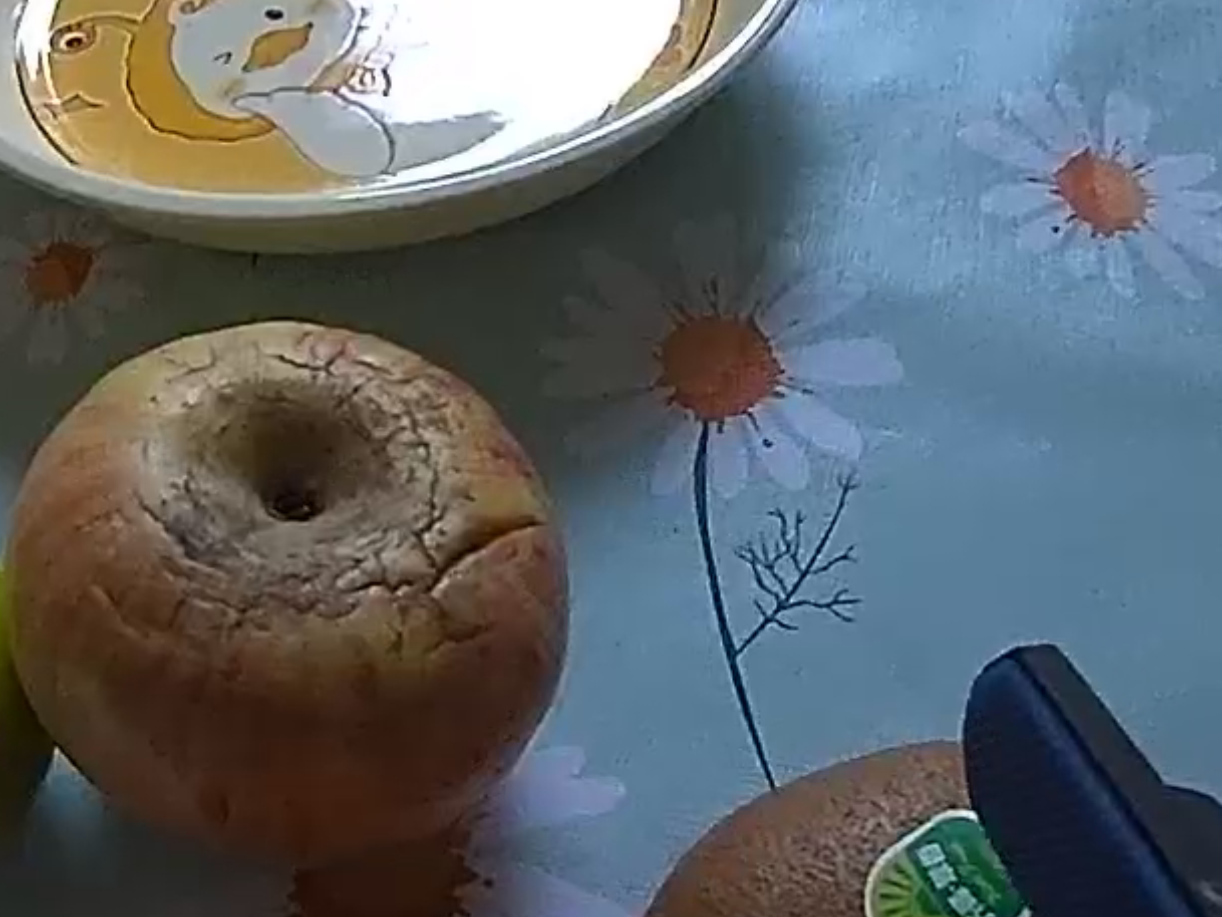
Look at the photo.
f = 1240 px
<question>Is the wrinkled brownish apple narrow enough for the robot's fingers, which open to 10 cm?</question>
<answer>Yes.</answer>
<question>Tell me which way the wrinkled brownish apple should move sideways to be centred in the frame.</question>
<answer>Right.</answer>
